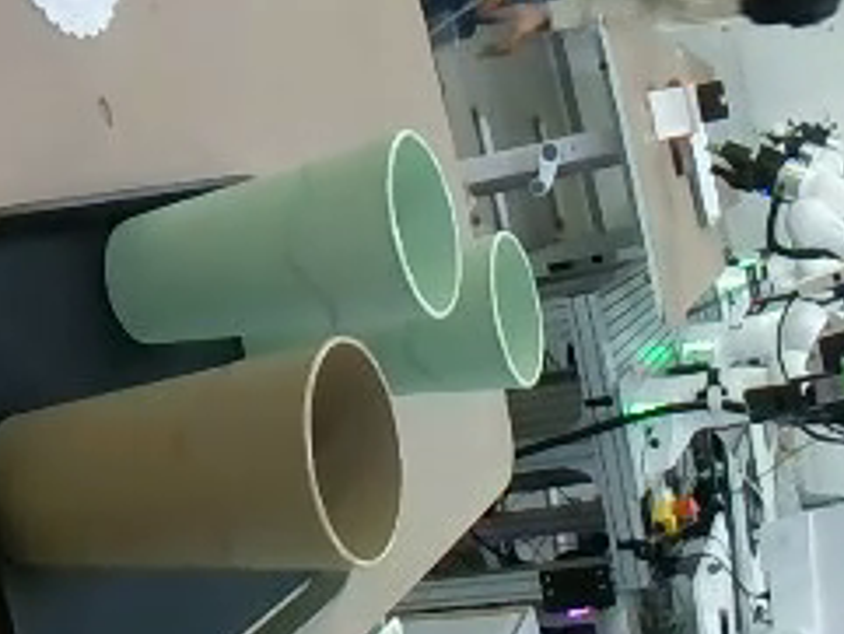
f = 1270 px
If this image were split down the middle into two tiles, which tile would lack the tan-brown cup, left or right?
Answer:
right
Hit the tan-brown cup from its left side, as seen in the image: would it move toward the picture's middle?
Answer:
yes
